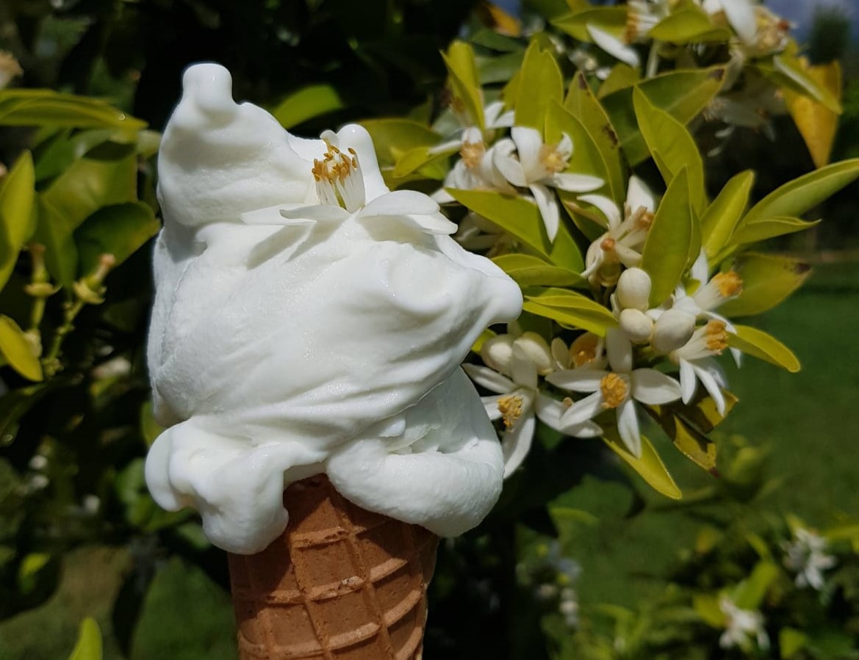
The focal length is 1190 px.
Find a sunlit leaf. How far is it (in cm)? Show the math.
Pixel: (669, 240)
Edge pixels: (656, 305), (682, 170)
Apparent size = sqrt((682 - 656)^2 + (305 - 170)^2) = 137 px
Real size: about 3.2 cm
Distance = focal length * real size / apparent size = 1190 * 3.2 / 137 = 27.8 cm
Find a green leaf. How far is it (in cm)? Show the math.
Pixel: (523, 225)
Edge pixels: (447, 189), (583, 263)
Apparent size = sqrt((583 - 447)^2 + (263 - 189)^2) = 155 px
Real size: about 3.8 cm
Distance = focal length * real size / apparent size = 1190 * 3.8 / 155 = 29.2 cm
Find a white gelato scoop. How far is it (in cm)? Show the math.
Pixel: (311, 329)
Edge pixels: (198, 64), (397, 517)
Apparent size = sqrt((397 - 198)^2 + (517 - 64)^2) = 495 px
Real size: about 10.1 cm
Distance = focal length * real size / apparent size = 1190 * 10.1 / 495 = 24.3 cm
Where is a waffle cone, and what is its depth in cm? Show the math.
Pixel: (334, 583)
Edge pixels: (233, 600), (433, 565)
Apparent size = sqrt((433 - 233)^2 + (600 - 565)^2) = 203 px
Real size: about 4.4 cm
Distance = focal length * real size / apparent size = 1190 * 4.4 / 203 = 25.8 cm
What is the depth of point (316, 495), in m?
0.25
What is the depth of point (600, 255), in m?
0.28
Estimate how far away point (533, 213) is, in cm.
29.4
